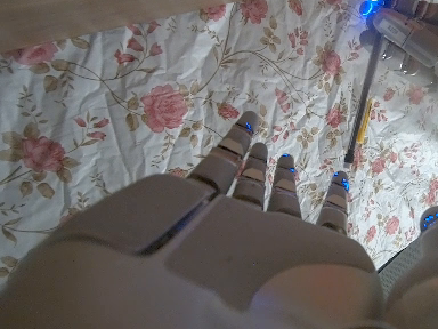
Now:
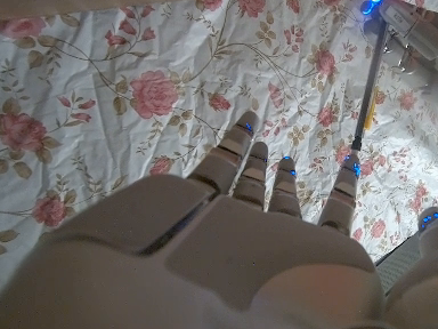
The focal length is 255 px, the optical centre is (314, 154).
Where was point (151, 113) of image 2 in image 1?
[162, 127]
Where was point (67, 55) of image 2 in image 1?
[80, 77]
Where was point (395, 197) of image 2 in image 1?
[408, 192]
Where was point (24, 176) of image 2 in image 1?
[47, 196]
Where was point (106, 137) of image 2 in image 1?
[121, 153]
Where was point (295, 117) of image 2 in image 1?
[304, 119]
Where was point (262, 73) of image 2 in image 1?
[269, 79]
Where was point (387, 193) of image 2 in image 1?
[399, 189]
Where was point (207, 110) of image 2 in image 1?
[216, 119]
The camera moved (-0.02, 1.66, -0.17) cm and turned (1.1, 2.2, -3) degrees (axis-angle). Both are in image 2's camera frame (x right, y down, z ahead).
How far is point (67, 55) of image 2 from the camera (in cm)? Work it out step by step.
Match in image 1: (80, 77)
Lens distortion: small, but non-square pixels can throw off triangulation
Depth ≈ 41.7 cm
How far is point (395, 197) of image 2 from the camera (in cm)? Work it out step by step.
Match in image 1: (408, 192)
Lens distortion: small
With the camera's turn undone = (408, 192) rotated by (-1.1, -2.2, 3) degrees = (395, 201)
Shift in y = 201 - 197 = 4 px, too small to triangulate
Depth ≈ 88.2 cm
